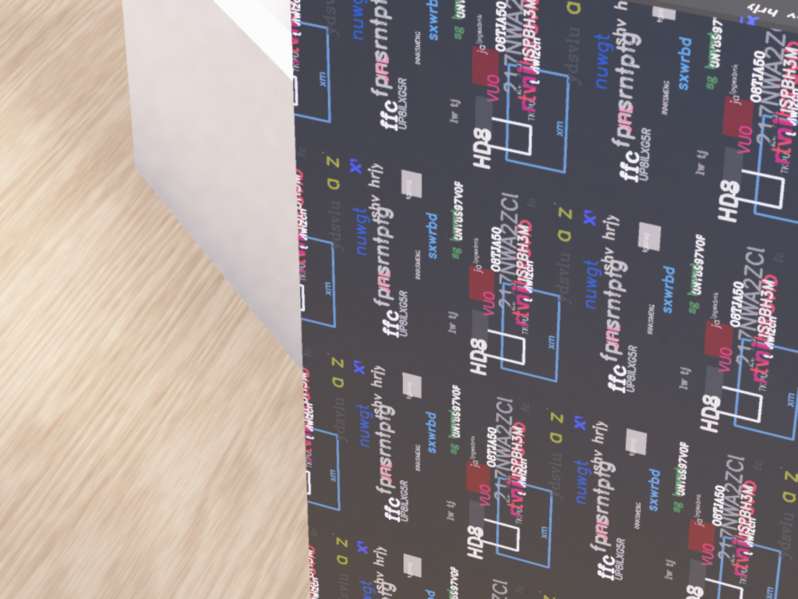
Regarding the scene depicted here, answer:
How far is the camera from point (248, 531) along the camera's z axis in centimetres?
78.3

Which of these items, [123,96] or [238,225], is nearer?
[238,225]

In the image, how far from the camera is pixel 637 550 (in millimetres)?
511

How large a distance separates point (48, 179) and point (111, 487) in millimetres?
206

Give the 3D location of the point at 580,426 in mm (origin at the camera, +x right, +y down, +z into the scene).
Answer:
(38, 27, 500)

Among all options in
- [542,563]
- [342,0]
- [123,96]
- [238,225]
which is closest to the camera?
[342,0]

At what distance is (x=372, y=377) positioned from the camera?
516 millimetres

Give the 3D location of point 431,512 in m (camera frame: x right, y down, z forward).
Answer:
(0.007, 0.048, 0.530)

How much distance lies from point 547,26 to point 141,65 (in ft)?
1.64

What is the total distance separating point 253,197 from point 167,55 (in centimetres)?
8.0

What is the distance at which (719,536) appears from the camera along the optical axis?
1.640 ft

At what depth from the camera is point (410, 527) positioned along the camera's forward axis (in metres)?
0.54

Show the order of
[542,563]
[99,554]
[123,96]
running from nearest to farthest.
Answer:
[542,563], [99,554], [123,96]

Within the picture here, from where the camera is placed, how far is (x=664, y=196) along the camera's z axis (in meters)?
0.46

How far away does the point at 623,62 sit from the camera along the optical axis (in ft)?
1.47

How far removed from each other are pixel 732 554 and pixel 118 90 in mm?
581

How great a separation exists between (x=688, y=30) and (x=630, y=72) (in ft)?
0.05

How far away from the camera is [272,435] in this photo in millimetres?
826

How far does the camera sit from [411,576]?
1.782ft

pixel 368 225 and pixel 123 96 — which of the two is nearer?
pixel 368 225

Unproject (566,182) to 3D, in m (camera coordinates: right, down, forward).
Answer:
(0.033, -0.023, 0.468)

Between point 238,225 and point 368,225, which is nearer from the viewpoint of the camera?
point 368,225

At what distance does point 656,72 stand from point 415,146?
0.06 meters
